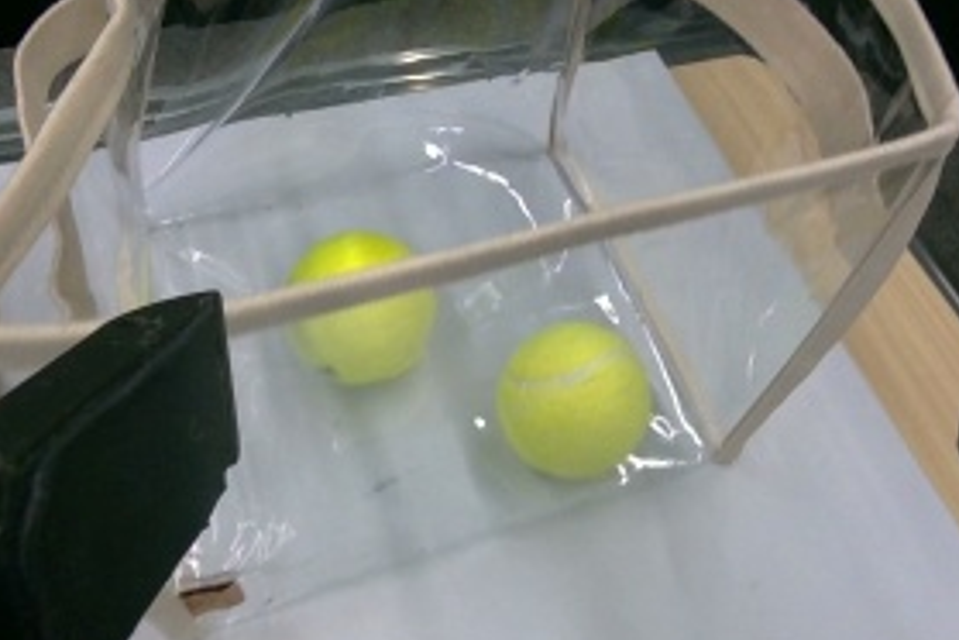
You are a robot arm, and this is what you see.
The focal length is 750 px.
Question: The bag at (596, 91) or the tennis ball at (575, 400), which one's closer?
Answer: tennis ball

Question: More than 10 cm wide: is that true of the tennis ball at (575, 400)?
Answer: no

